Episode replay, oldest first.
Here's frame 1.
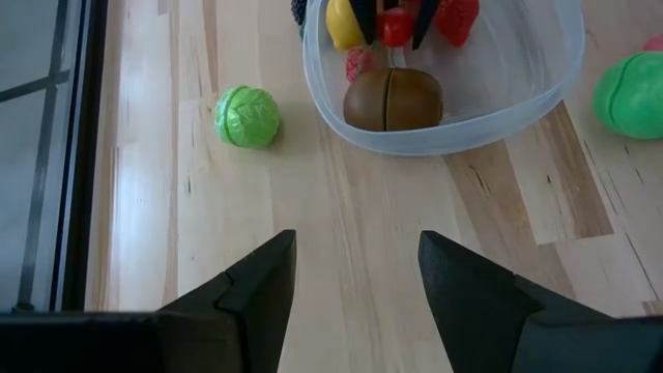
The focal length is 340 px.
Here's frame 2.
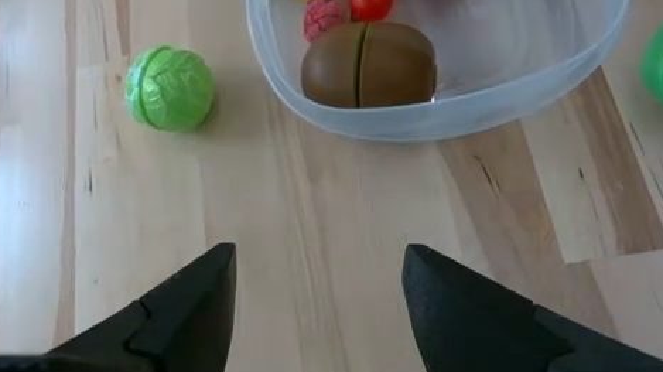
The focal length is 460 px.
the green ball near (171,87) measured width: 4.9 cm
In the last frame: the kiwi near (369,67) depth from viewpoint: 20.8 cm
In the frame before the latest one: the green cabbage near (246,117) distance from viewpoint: 25.2 cm
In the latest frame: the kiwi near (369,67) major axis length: 6.3 cm
